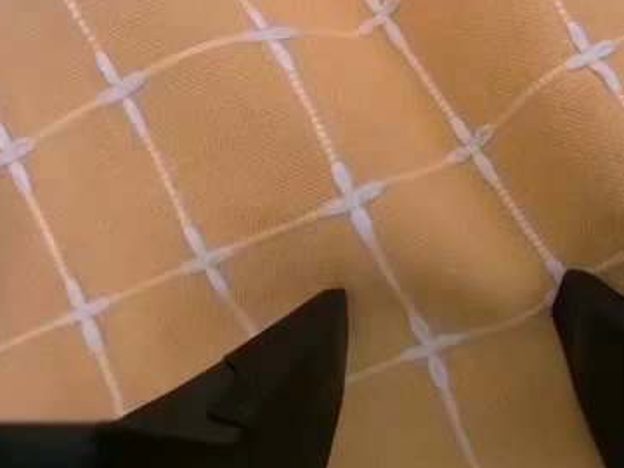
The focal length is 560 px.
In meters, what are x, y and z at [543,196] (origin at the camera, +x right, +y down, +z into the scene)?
(0.043, -0.007, 0.098)

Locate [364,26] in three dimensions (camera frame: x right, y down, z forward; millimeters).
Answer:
(11, -42, 112)

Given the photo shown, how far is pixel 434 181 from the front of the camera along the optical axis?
10.4 centimetres

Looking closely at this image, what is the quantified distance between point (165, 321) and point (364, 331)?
38mm

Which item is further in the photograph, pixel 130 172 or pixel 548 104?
pixel 130 172

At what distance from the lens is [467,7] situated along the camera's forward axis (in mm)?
102

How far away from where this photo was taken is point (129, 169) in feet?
0.387

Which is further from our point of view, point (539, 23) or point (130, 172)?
point (130, 172)

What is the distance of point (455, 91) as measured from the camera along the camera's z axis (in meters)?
0.106

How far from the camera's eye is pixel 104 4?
11.9 centimetres

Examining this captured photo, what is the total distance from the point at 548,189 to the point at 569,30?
2.9 cm

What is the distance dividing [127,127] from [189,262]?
3.0 cm

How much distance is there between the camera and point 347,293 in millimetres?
106

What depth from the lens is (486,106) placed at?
0.102 m

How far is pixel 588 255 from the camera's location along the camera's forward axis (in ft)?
0.313

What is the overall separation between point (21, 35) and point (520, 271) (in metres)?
0.110

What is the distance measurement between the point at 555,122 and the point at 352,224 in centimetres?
4.1

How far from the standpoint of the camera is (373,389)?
0.106 m

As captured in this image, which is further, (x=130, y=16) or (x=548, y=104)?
(x=130, y=16)

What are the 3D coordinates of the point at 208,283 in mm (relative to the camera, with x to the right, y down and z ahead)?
(-19, 9, 112)

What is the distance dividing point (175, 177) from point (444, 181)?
0.052 m
